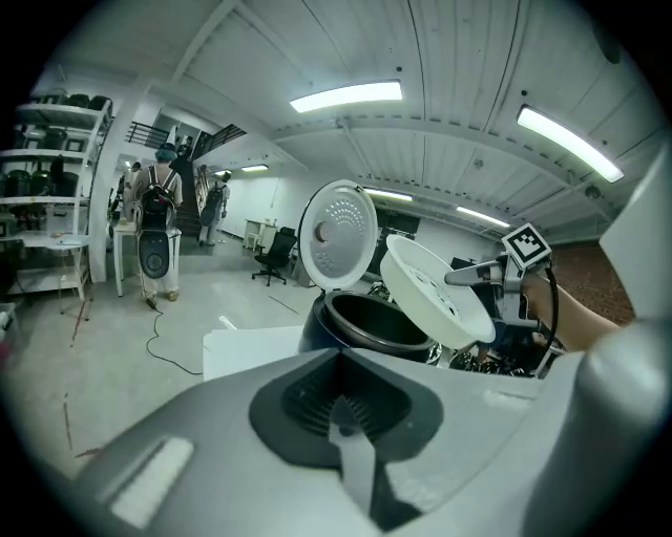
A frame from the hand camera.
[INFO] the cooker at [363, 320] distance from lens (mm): 393
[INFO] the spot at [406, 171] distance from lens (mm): 2785
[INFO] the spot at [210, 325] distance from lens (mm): 1271
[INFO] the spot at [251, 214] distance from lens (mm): 4215
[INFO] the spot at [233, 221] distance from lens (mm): 4527
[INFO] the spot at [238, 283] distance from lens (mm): 2328
